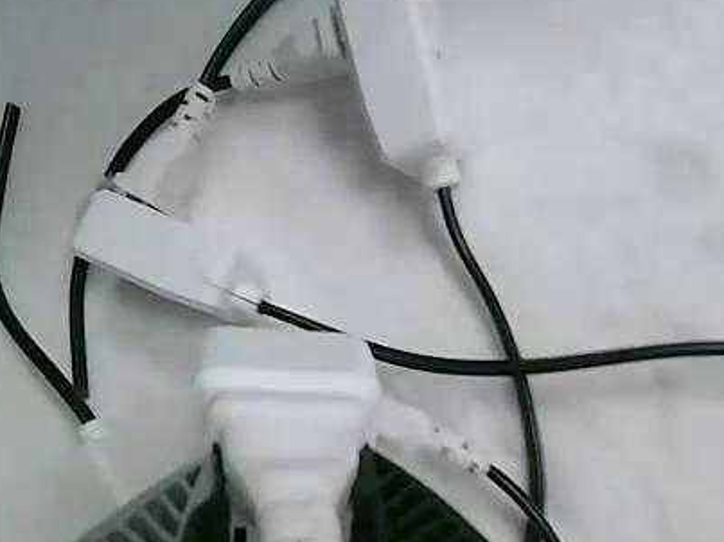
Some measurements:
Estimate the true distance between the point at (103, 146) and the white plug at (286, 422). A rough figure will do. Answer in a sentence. The vector from the point at (103, 146) to the white plug at (286, 422) has a length of 18 centimeters.
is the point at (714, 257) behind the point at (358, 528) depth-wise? Yep
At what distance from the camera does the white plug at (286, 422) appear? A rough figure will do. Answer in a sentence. From the viewpoint of this photo, the white plug at (286, 422) is 13 centimeters away.
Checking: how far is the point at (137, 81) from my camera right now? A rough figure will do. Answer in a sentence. From the viewpoint of this photo, the point at (137, 81) is 27 centimeters away.
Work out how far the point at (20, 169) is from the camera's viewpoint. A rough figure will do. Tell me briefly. The point at (20, 169) sits 29 centimeters from the camera.
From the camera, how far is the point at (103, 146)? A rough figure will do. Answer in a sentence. The camera is separated from the point at (103, 146) by 27 centimeters.
